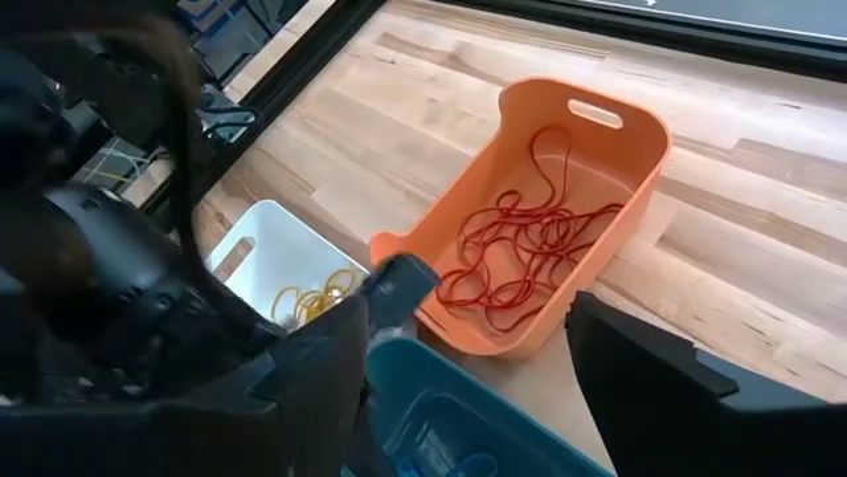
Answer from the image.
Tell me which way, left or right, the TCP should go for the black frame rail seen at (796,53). Right, judging by the image.
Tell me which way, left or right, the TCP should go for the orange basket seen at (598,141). Right, judging by the image.
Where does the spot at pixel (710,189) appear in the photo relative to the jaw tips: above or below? The spot at pixel (710,189) appears above the jaw tips in the photo.
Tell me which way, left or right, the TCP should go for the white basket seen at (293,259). Left, judging by the image.
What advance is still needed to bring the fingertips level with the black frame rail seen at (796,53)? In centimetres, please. About 27.5 centimetres.
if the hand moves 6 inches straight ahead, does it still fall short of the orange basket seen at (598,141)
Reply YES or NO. YES
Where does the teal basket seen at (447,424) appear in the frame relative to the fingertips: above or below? In the frame, the teal basket seen at (447,424) is below the fingertips.
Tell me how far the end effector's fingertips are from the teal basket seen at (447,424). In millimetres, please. About 242 millimetres from the teal basket seen at (447,424).
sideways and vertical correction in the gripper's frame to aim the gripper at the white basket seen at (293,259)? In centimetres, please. The alignment correction needed for the white basket seen at (293,259) in the gripper's frame is 15.3 centimetres left and 11.6 centimetres down.
